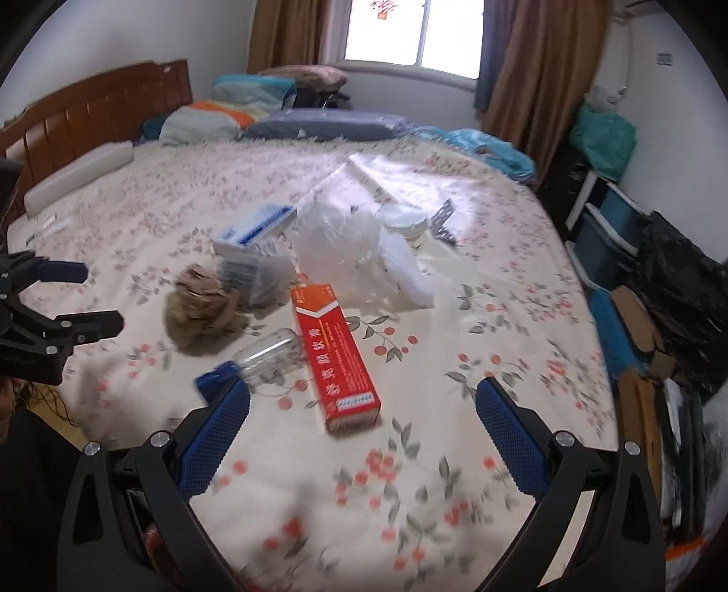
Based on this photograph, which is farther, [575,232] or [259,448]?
[575,232]

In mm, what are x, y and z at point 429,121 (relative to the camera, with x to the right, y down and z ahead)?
(499, -1304, 1681)

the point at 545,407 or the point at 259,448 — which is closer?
the point at 259,448

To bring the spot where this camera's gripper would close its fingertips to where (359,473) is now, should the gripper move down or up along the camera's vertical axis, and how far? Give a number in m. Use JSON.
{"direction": "down", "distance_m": 0.088}

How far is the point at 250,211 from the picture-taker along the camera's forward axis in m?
0.450

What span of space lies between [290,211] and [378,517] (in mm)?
405

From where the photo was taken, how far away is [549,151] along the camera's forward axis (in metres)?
1.408

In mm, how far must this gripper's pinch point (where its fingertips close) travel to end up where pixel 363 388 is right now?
74

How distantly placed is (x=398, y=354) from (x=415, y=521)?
152 millimetres

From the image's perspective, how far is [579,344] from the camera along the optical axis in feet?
0.961

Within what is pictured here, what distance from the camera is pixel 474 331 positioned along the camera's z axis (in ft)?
0.946

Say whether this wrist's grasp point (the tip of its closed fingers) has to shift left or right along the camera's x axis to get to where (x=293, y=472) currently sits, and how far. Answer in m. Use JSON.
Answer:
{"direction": "left", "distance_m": 0.049}

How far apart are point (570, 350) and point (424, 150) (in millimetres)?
684

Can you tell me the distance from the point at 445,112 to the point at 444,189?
5.025 feet

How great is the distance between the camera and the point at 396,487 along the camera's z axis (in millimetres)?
171

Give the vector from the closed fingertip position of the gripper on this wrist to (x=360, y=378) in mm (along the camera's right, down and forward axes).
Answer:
(-1, 20, 75)

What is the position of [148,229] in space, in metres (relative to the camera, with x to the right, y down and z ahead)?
(-0.391, -0.134, 0.397)

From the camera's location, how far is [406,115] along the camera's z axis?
169.8 cm

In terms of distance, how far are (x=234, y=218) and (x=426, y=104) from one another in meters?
1.863

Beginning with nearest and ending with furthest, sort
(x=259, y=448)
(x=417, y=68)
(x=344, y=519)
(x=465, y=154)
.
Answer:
(x=344, y=519)
(x=259, y=448)
(x=465, y=154)
(x=417, y=68)

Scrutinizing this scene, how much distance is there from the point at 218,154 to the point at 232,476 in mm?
958

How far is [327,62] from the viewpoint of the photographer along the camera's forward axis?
157.3 centimetres

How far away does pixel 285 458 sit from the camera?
0.591ft

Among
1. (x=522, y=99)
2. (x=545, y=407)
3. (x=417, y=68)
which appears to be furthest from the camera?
(x=417, y=68)

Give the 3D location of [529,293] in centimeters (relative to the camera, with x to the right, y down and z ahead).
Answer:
(24.5, -1.2, 35.3)

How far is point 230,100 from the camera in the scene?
3.457ft

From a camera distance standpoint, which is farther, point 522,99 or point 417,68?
point 417,68
